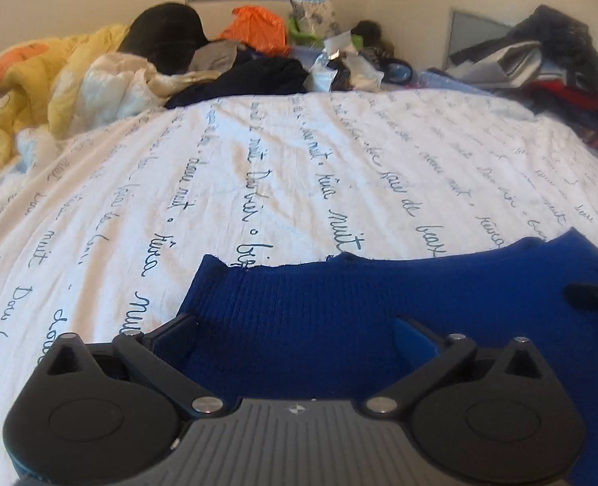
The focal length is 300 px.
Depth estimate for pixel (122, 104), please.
about 45 centimetres
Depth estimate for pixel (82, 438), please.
about 4 centimetres
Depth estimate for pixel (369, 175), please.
about 27 centimetres
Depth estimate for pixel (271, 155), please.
about 30 centimetres
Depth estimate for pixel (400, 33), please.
about 202 centimetres
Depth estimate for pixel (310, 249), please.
about 19 centimetres
